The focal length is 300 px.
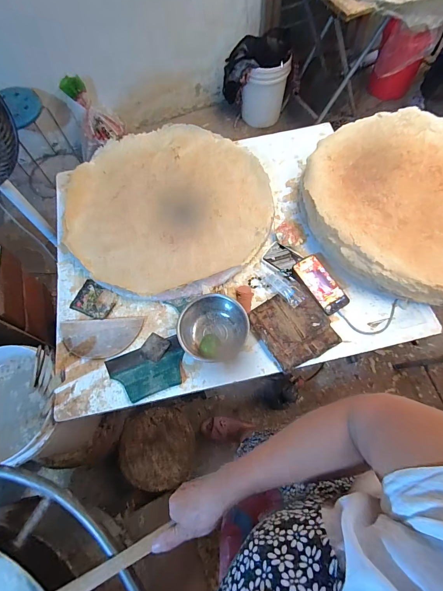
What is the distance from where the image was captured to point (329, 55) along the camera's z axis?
183.5 cm

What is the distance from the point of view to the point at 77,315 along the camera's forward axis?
0.787 m

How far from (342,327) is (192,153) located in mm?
705

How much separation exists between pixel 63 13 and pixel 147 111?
1.916 feet

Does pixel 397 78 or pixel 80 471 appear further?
pixel 397 78

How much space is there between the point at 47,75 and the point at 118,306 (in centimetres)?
162.5

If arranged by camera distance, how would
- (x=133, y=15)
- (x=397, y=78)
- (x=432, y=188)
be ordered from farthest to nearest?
1. (x=397, y=78)
2. (x=133, y=15)
3. (x=432, y=188)

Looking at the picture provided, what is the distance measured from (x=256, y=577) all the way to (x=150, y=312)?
621 mm

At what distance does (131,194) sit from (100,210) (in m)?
0.110

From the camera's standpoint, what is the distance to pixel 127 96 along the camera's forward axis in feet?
6.124

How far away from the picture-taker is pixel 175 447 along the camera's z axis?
40.34 inches

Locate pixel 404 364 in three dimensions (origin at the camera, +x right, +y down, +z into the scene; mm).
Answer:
(839, 321, 1346)

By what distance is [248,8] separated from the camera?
1730 millimetres

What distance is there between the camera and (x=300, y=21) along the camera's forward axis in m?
1.684

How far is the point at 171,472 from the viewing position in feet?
3.230

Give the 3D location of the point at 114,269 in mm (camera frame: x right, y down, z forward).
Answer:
(-288, -69, 801)

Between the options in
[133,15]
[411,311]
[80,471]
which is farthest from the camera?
[133,15]

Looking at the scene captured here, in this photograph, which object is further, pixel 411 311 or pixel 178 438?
pixel 178 438

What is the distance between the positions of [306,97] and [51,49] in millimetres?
1494

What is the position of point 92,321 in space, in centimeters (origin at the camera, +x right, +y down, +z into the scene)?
(-33.3, 6.8, 76.6)

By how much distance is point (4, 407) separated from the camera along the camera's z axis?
77.9 centimetres

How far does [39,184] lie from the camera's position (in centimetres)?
192.6

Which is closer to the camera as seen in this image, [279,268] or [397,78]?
[279,268]
